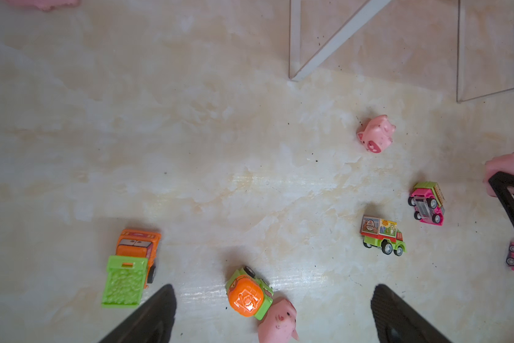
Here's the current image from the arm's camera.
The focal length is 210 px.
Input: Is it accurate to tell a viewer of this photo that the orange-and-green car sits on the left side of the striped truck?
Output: yes
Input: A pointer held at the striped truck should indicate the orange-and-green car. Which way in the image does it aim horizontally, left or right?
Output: left
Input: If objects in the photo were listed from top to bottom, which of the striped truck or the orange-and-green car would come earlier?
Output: the striped truck
